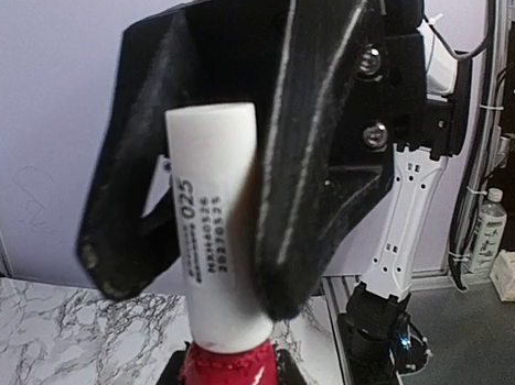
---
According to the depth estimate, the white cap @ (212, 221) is 0.062 m from the camera.
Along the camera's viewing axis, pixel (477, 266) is 0.710 m out.
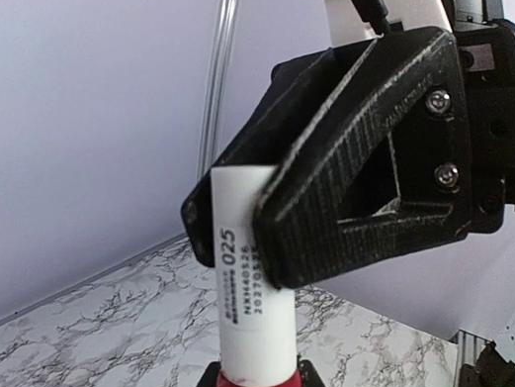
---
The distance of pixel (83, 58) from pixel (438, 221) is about 0.598 m.
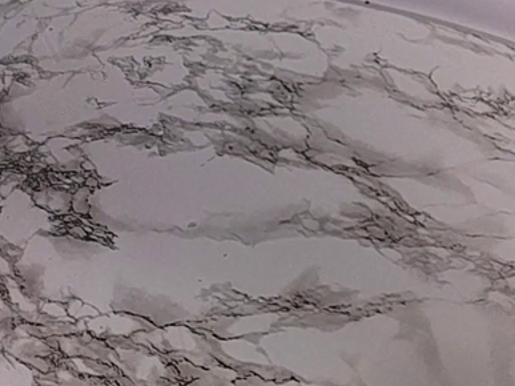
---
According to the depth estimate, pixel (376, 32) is 0.397 m from the camera.
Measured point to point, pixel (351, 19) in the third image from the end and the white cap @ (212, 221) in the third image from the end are 0.053 m apart.
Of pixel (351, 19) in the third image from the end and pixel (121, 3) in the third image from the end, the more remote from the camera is pixel (121, 3) in the third image from the end.
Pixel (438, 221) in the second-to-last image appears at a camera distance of 0.087 m.
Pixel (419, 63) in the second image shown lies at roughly 0.075 m from the camera.
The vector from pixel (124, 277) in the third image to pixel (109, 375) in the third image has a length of 0.065 m.
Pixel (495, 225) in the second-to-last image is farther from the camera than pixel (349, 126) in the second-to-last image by 0.028 m.
